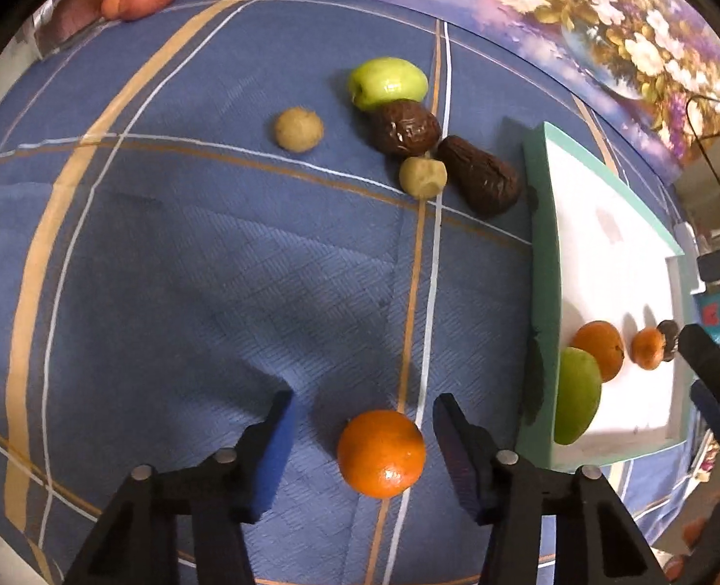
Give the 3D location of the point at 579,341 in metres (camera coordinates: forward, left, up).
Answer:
(0.143, -0.131, -0.026)

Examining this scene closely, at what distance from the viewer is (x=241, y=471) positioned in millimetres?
66

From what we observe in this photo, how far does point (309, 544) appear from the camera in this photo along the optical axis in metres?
0.101

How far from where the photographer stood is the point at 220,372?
0.114 metres

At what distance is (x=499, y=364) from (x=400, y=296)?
0.215 ft

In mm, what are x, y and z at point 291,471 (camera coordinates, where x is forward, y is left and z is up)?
(110, 30, -76)

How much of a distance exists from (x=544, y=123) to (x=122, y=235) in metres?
0.273

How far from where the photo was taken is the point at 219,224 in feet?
0.422

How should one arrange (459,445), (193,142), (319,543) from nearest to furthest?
(459,445) → (319,543) → (193,142)

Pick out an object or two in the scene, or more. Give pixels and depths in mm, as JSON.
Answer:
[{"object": "orange", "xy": [382, 454], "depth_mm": 94}, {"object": "green fruit", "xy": [388, 83], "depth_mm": 139}]

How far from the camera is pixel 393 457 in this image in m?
0.094

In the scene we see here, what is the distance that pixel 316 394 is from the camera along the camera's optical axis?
0.121 metres

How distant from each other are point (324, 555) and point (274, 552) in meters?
0.024

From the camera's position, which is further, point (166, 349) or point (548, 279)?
point (548, 279)

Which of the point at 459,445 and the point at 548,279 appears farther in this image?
the point at 548,279

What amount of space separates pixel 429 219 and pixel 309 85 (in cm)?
11.9

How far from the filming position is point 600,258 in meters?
0.183

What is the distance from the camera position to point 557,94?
9.62 inches
